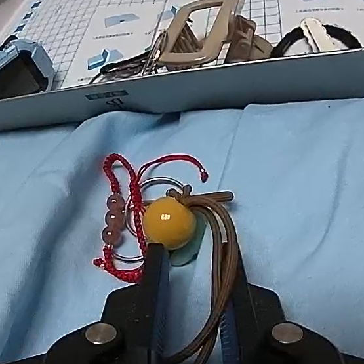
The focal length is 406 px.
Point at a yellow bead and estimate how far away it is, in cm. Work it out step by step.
Location: (164, 221)
Opposite edges: (162, 197), (177, 250)
Size in pixels = sqrt((177 - 162)^2 + (250 - 197)^2) = 55 px
Real size ≈ 1.7 cm
Distance = focal length * real size / size in pixels = 406 * 1.7 / 55 = 12.5 cm
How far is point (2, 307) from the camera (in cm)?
11.5
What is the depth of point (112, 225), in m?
0.149
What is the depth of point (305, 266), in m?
0.106
